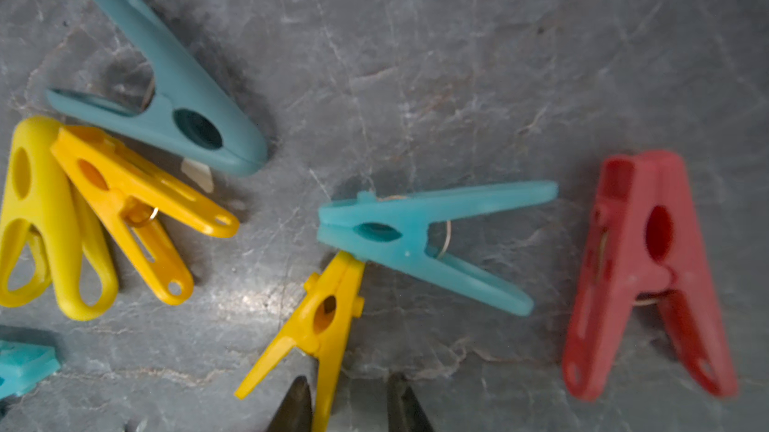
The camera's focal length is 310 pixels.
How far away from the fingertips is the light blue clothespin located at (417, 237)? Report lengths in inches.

2.1 inches

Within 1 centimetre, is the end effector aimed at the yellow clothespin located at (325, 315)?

no

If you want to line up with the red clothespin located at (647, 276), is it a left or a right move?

right

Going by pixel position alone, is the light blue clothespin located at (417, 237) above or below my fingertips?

above

